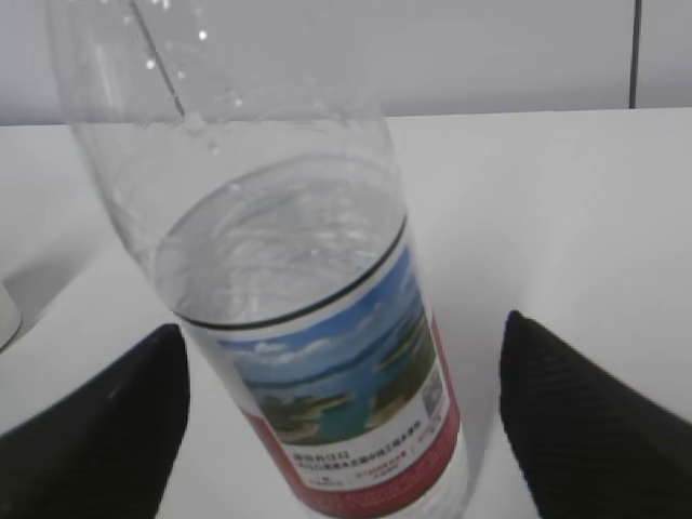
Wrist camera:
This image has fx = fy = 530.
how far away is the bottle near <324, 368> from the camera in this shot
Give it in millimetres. 116 millimetres
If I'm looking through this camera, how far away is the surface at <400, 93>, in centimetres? 44 centimetres
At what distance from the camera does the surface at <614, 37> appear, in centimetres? 34 centimetres
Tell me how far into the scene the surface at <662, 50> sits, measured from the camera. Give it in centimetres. 34 centimetres
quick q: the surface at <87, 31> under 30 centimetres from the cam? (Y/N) N
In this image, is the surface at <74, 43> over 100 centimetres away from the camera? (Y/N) N
